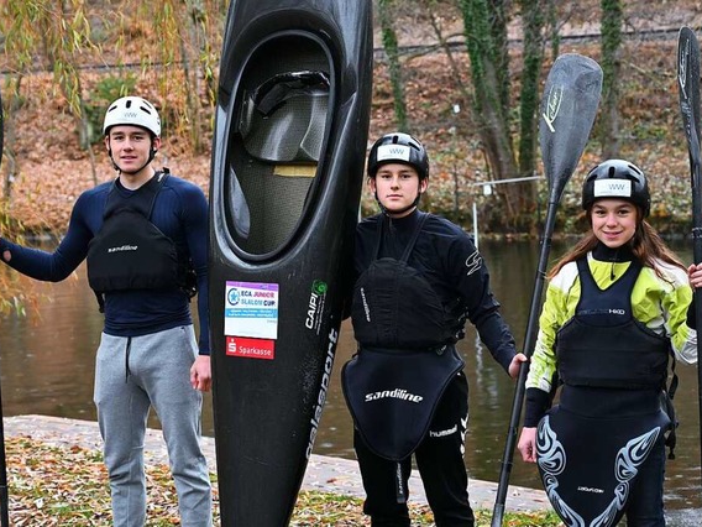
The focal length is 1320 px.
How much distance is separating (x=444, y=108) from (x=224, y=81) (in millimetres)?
22796

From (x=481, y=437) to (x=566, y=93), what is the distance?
4185mm

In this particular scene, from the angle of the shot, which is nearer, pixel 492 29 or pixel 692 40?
pixel 692 40

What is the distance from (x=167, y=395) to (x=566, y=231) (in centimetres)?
1697

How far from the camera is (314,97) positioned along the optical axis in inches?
210

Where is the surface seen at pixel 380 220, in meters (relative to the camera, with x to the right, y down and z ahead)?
(0.10, -0.15, 4.76)

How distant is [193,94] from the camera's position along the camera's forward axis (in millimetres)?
8014

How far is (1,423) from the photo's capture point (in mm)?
5217

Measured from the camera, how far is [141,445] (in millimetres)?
4996

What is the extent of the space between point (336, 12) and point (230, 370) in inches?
56.9

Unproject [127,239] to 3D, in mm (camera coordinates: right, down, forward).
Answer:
(-825, -89, 4882)

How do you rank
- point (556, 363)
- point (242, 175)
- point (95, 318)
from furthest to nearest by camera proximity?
point (95, 318), point (242, 175), point (556, 363)

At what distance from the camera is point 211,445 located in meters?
8.19

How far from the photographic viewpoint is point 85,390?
37.5ft

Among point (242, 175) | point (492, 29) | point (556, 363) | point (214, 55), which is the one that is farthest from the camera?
point (492, 29)

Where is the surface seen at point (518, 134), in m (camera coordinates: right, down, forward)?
(3.20, -2.47, 25.27)

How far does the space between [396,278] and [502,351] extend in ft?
1.49

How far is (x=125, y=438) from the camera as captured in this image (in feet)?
16.2

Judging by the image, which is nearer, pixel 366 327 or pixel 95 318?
pixel 366 327

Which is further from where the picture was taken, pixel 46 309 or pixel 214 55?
pixel 46 309

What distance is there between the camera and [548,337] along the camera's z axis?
441 centimetres

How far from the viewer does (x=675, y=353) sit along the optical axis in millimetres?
4241

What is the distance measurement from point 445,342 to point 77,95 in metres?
3.28
